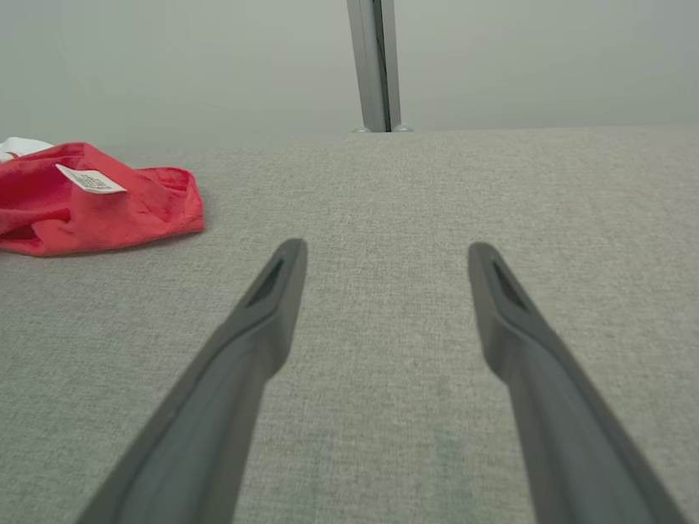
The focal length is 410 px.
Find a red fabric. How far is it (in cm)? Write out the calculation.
Position in the image: (11, 206)
Opposite edges: (25, 155), (31, 254)
Span in the image = √((31 − 25)² + (254 − 155)²) = 99 px
Actual span ≈ 6.4 cm
Depth = focal length × actual span ÷ span in the image = 410 × 6.4 ÷ 99 = 26.5 cm
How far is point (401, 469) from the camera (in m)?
0.143
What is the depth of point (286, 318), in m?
0.084
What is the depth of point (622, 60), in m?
0.570
